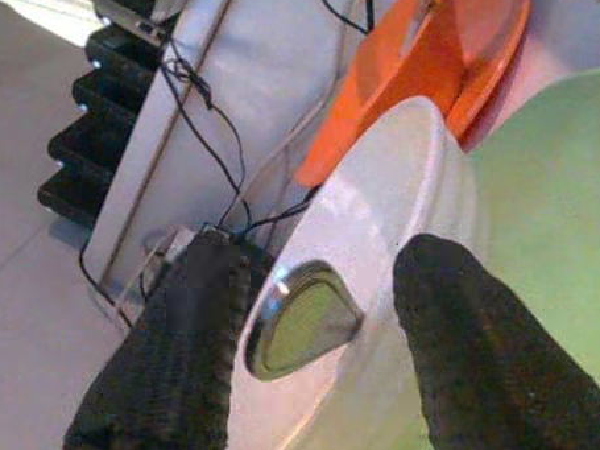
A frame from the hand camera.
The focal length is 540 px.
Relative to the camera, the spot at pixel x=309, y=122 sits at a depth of 24.0 in.
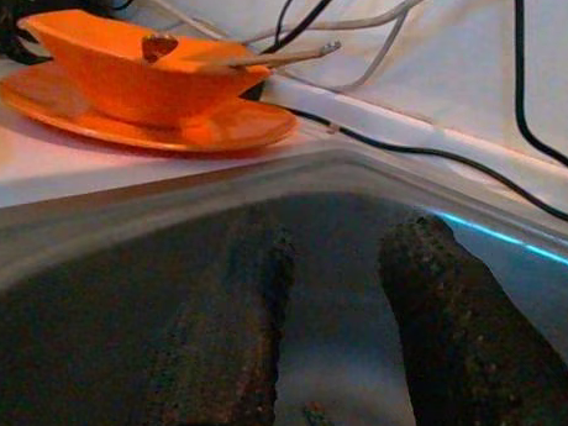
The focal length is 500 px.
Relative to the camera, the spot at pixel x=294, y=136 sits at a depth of 17.3 in.
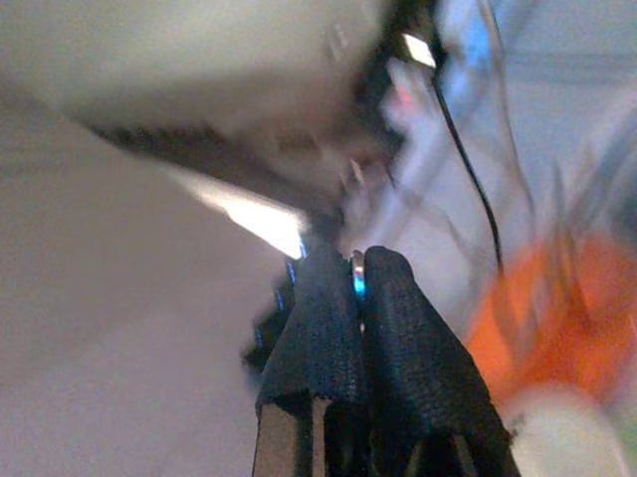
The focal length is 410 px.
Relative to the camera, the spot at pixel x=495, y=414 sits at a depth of 2.4 in.
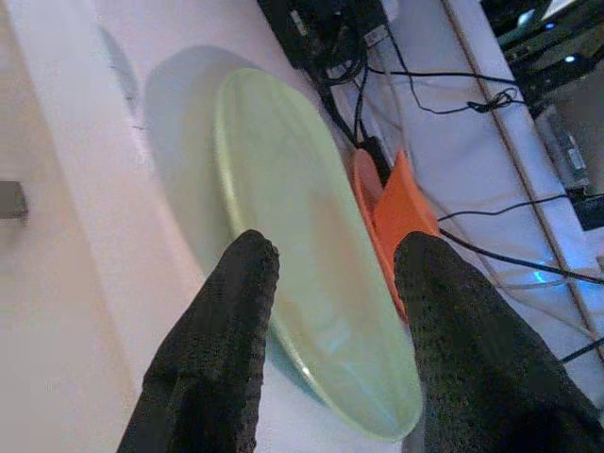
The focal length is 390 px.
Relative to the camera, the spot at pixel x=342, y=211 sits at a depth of 12.9 in.
